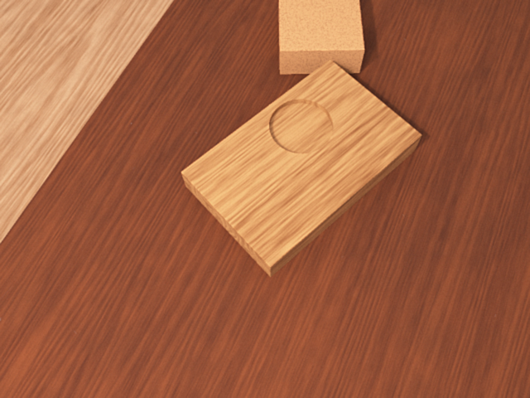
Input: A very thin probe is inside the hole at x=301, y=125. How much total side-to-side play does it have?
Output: 5.4 cm
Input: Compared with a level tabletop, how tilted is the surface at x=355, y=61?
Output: 90 deg
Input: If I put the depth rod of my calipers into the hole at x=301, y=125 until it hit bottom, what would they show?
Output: 0.6 cm
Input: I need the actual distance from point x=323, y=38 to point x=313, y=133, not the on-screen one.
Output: 9.3 cm
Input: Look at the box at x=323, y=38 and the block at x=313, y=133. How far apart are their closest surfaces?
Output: 0.4 cm
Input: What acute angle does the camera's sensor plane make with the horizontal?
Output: 25 deg
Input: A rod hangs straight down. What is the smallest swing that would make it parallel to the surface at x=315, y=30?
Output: 90 deg
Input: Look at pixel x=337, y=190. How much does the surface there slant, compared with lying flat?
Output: 0 deg
